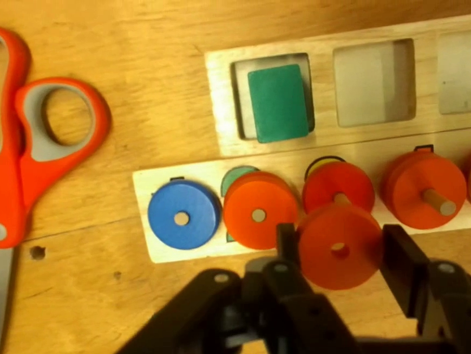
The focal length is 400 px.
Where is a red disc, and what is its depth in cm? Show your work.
Position in the image: (337, 181)
Edge pixels: (303, 187), (372, 186)
Size in pixels = sqrt((372 - 303)**2 + (187 - 186)**2) = 69 px
True size ~ 3.5 cm
Distance from the camera = focal length * true size / size in pixels = 400 * 3.5 / 69 = 20.3 cm
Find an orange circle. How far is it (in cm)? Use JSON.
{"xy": [332, 268], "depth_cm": 16.2}
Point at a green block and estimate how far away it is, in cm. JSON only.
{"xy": [277, 103], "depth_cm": 17.9}
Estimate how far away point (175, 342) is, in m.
0.092
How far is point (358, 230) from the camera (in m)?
0.160
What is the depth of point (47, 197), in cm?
23.2
